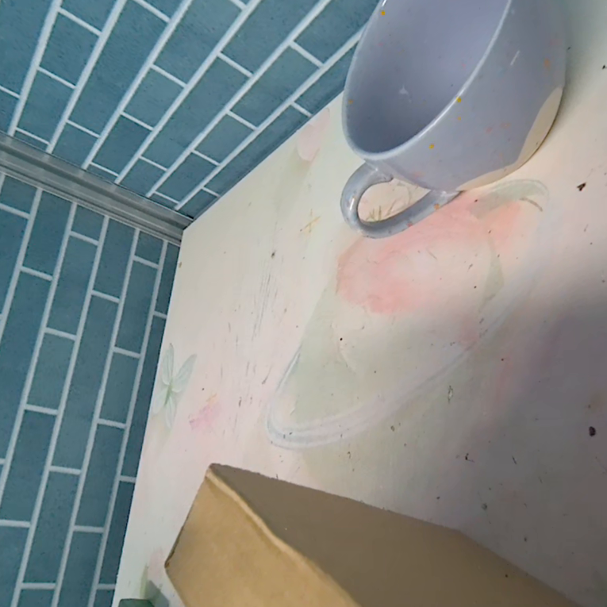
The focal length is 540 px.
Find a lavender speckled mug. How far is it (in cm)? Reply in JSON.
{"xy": [489, 54], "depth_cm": 22.7}
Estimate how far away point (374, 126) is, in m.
0.311
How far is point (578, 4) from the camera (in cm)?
30.0
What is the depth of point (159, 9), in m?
0.470
